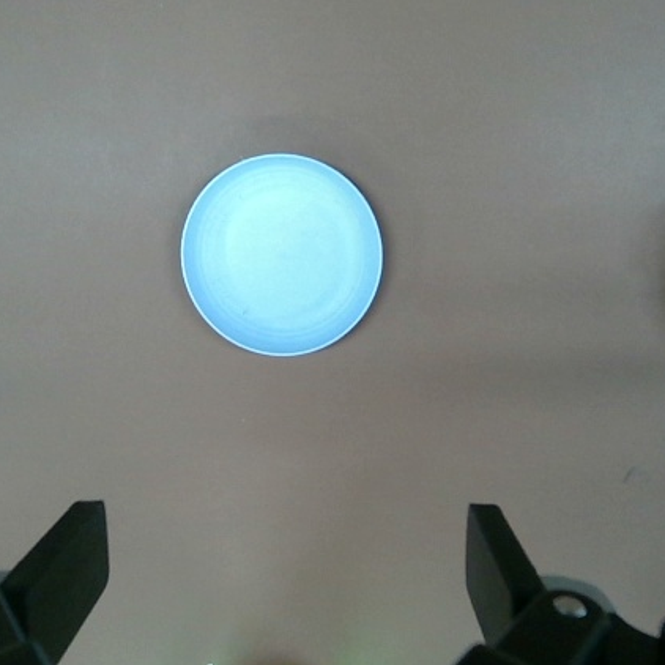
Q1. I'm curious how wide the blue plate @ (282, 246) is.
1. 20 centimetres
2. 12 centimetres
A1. 1

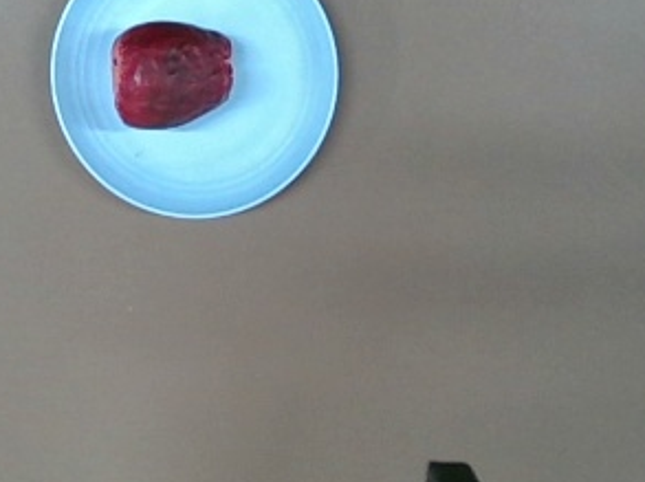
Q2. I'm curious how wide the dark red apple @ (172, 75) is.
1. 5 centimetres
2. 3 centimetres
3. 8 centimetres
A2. 3

